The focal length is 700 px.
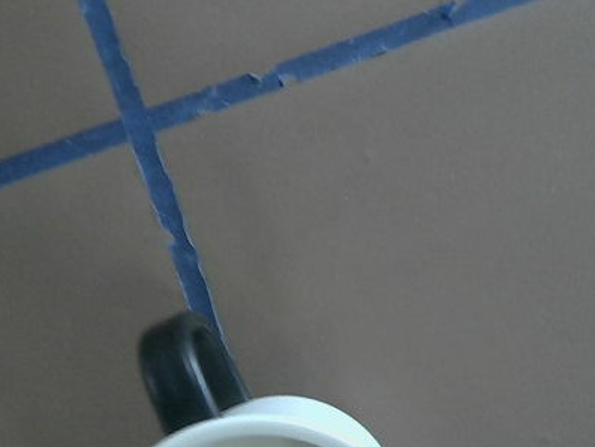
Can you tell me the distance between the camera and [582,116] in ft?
0.88

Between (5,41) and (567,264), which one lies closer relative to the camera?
(567,264)

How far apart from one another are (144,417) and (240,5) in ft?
0.54

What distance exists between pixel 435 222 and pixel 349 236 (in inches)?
1.33

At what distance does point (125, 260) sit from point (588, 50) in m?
0.20

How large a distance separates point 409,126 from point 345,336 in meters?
0.09

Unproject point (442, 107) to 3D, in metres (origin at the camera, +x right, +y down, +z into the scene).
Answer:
(0.057, -0.046, 0.272)

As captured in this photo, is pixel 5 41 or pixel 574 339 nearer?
pixel 574 339

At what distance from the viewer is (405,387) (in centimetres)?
26.1

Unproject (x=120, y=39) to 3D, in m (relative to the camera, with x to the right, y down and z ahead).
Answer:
(-0.069, -0.072, 0.283)

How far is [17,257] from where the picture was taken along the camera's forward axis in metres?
0.28

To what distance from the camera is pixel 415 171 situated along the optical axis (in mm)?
270

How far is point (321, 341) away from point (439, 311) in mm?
47

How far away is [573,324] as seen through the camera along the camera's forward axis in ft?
0.85

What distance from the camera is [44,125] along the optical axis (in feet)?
0.92

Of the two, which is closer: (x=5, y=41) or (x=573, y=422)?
(x=573, y=422)

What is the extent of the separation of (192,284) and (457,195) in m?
0.11

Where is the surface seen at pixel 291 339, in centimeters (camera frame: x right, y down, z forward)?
(-0.2, 4.5, 26.6)

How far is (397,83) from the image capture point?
0.28 metres

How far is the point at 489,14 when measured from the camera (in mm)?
275

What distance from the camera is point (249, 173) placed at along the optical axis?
0.900 feet
